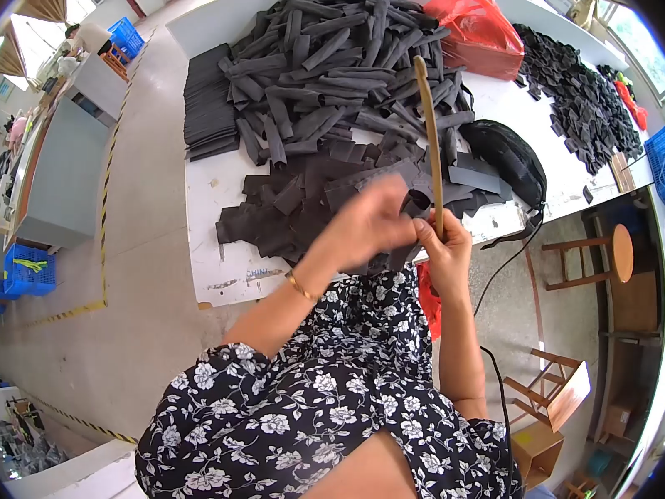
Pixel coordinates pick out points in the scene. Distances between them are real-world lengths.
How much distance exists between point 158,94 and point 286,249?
260.5 cm

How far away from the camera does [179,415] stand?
0.182 meters

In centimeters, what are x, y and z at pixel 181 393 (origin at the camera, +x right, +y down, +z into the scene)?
(-16.1, 15.5, 20.8)

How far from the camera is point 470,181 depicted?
1.665ft

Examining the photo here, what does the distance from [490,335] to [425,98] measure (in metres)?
1.395

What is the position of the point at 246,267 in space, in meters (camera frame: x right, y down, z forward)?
(-0.187, 0.039, 0.537)

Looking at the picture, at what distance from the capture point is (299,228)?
19.79 inches

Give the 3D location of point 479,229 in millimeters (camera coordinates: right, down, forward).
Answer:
(342, -48, 524)

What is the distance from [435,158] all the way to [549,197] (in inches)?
22.86

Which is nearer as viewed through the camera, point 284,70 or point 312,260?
point 312,260

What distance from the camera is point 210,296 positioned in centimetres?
53.1

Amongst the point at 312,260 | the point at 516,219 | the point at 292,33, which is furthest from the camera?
the point at 516,219

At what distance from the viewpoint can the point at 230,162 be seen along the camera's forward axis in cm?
58.5

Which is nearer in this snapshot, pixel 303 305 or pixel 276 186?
pixel 303 305

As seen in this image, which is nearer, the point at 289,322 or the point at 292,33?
the point at 289,322

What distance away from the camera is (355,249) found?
30.5 cm

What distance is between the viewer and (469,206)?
0.517 metres

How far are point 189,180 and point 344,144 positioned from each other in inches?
16.26

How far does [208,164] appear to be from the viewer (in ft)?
1.942

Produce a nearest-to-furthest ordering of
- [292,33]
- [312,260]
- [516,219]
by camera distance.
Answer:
[312,260]
[292,33]
[516,219]

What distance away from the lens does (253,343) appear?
1.098 ft

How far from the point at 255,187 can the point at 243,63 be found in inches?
13.35

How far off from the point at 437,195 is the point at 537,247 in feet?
4.987
